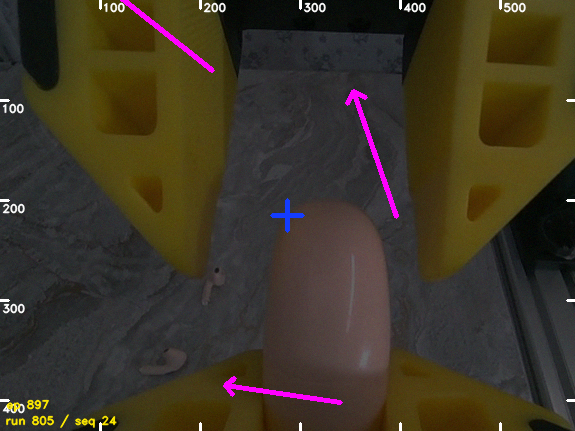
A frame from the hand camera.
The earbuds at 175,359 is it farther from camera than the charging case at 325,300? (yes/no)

Yes.

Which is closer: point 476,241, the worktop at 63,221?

Point 476,241.

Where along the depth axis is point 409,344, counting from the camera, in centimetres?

31.6 cm.

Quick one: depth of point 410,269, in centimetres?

36.3 cm.

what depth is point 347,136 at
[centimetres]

50.5 cm.

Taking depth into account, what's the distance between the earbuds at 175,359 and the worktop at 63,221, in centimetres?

19.7 cm.

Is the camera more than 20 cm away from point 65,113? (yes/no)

No.

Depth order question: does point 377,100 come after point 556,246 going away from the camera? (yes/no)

Yes.

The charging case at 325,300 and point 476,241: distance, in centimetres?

2.7 cm.

